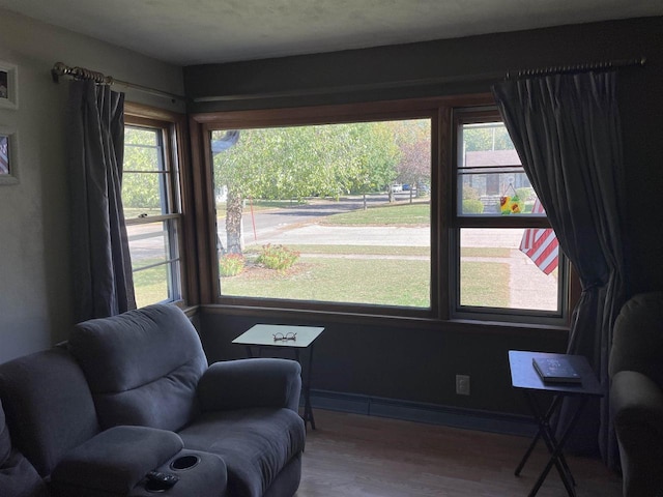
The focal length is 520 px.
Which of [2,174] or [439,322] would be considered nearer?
[2,174]

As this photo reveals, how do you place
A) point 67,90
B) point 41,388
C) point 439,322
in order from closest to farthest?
1. point 41,388
2. point 67,90
3. point 439,322

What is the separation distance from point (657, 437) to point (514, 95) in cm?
182

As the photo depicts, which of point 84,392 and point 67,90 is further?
point 67,90

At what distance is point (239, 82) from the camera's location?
350 cm

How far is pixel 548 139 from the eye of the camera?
2.80 metres

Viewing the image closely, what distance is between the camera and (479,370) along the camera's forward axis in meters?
3.22

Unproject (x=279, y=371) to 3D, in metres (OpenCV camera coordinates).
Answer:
(-0.27, 0.62, 2.62)

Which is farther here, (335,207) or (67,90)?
(335,207)

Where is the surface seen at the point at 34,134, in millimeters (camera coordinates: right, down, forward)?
(-1457, -562, 2531)

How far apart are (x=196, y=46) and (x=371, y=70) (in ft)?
3.52

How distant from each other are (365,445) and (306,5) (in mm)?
2413

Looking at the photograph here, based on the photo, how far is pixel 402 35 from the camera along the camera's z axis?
2.96 metres

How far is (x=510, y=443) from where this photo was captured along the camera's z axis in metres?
3.04

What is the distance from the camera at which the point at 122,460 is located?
71.9 inches

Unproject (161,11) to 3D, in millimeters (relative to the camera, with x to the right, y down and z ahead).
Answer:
(-819, -1138, 2479)

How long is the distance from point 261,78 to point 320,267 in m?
1.34

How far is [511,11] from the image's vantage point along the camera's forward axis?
2.58 m

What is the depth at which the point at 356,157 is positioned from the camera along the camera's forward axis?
11.2 ft

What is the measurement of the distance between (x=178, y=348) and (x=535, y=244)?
214 cm

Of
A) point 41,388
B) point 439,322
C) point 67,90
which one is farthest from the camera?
point 439,322

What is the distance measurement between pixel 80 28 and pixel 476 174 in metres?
2.34

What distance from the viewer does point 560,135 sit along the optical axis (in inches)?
109
